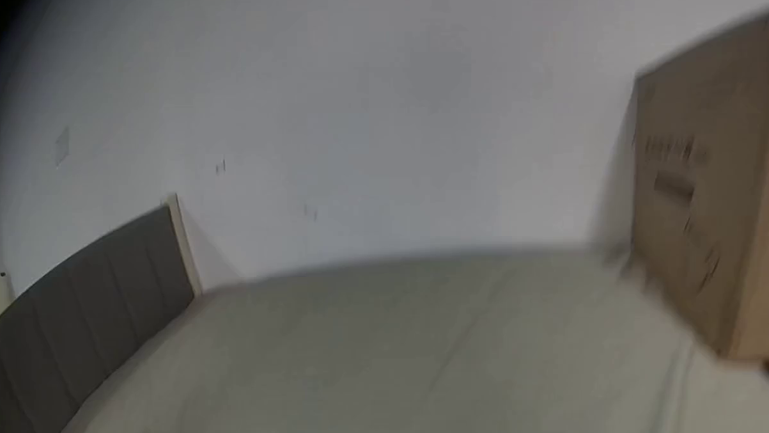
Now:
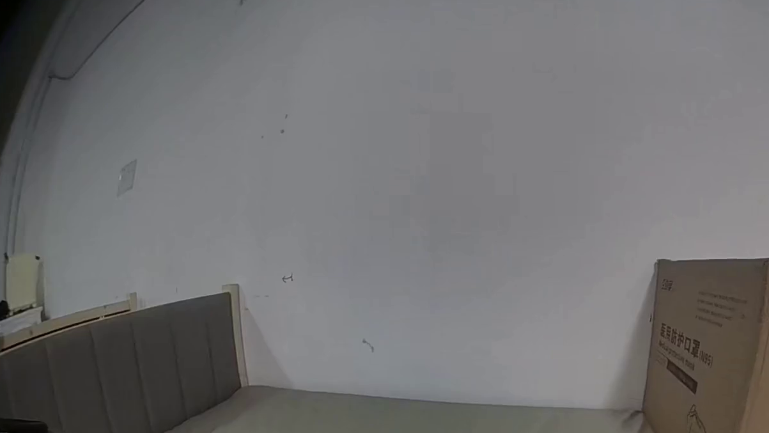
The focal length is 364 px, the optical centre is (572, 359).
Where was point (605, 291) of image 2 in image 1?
[577, 109]
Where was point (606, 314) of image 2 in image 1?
[580, 135]
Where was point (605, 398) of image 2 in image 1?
[585, 232]
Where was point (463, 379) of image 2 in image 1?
[419, 230]
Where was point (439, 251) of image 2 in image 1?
[375, 90]
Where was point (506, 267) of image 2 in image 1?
[454, 94]
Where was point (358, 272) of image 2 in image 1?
[291, 137]
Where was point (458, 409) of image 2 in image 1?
[413, 263]
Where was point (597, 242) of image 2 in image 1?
[562, 53]
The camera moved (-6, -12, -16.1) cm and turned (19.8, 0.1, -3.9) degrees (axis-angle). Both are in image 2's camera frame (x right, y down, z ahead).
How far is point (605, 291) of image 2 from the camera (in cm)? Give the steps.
Same point in image 1: (577, 109)
Lens distortion: too large to triangulate
Depth by eye ≈ 112.1 cm
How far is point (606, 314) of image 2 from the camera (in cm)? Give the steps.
Same point in image 1: (580, 135)
Lens distortion: too large to triangulate
Depth by eye ≈ 114.0 cm
